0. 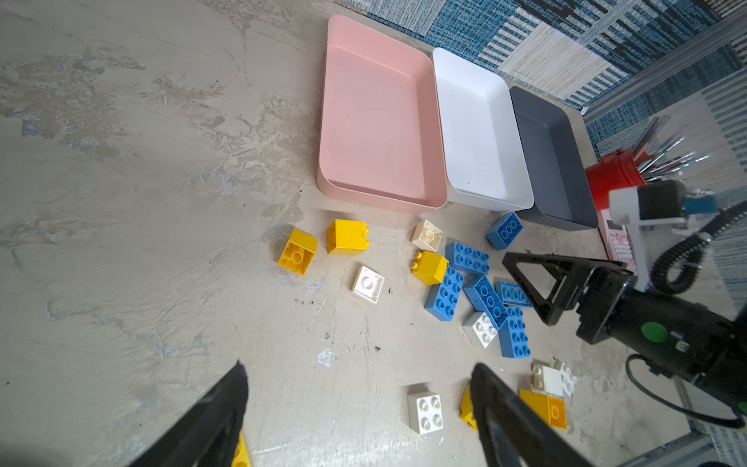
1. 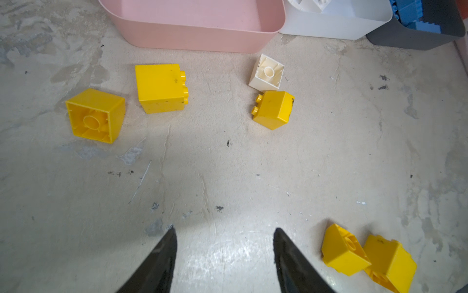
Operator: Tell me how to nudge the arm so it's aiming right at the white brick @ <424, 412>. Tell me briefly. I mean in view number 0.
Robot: Approximately 7.4 centimeters right and 21.3 centimeters down.
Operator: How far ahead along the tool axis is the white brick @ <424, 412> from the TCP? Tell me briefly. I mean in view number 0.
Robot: About 10.8 centimeters.
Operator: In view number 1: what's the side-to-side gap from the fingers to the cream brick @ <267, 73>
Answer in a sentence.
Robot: It's 5.3 centimeters right.
